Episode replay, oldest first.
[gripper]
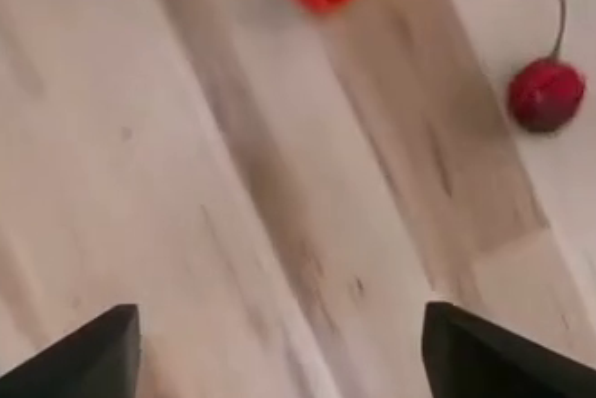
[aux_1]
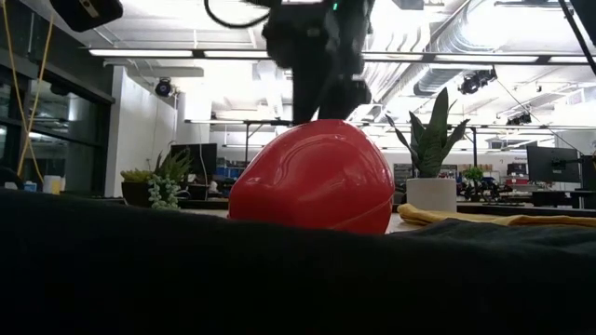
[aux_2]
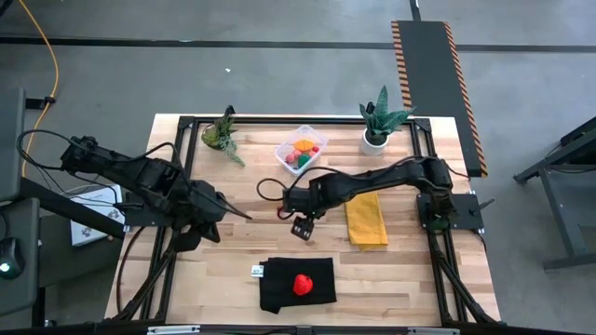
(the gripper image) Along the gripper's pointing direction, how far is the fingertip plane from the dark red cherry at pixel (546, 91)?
around 8.7 centimetres
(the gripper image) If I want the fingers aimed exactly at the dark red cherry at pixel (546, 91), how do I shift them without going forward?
right 8.5 centimetres, up 3.2 centimetres
